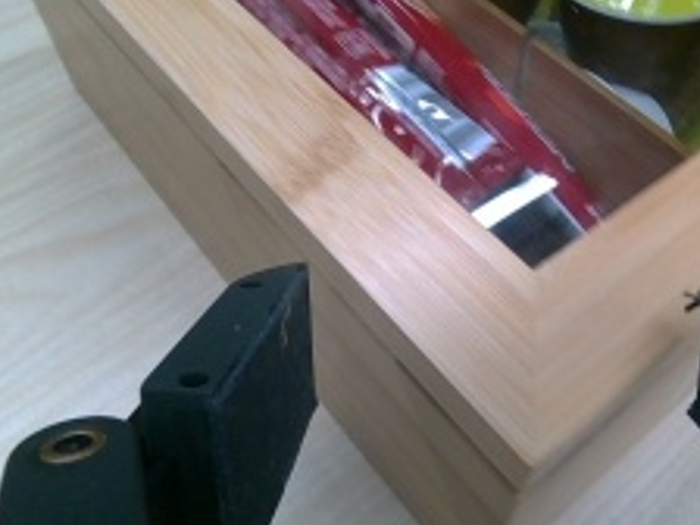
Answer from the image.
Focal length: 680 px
### Camera-to-point (679, 323) range?
97 millimeters

### What's the depth of point (92, 260) in this frame?
227 millimeters

### Give me the depth of point (260, 145).
129 millimeters

### If I'm looking through this camera, how far away is point (385, 448)?
156 millimeters

### Depth of point (157, 198) from the viewer?
241 millimeters

### Who is nearer to the camera, point (342, 42) or point (404, 198)?
point (404, 198)

